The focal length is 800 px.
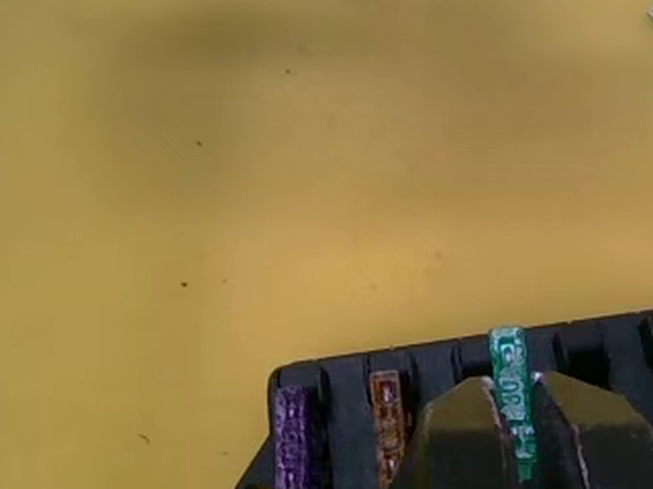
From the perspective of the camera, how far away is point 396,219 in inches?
7.14

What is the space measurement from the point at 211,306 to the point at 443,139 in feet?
0.22

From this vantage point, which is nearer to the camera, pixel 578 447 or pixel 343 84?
pixel 578 447

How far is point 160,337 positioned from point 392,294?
50 millimetres

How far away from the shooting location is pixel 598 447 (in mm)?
71

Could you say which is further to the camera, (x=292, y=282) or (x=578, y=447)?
(x=292, y=282)

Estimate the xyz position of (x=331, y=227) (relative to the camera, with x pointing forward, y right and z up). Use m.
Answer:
(0.183, 0.002, 0.004)

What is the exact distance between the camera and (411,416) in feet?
0.45

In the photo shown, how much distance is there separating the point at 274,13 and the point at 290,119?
0.04 m

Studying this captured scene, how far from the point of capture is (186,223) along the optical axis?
0.617 ft

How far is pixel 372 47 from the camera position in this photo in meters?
0.21

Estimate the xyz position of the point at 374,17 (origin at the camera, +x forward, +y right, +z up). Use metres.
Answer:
(0.214, 0.013, 0.058)

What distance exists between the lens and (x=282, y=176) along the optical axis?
0.19 m

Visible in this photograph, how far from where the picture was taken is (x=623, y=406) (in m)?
0.08

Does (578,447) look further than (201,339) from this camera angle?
No

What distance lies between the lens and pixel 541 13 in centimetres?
20.7

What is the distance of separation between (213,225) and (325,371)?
58mm

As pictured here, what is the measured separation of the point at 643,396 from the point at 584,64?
98 millimetres

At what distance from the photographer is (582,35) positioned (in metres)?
0.20

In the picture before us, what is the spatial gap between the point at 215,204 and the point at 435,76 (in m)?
0.06

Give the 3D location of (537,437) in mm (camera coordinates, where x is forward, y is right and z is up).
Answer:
(89, 24, -22)
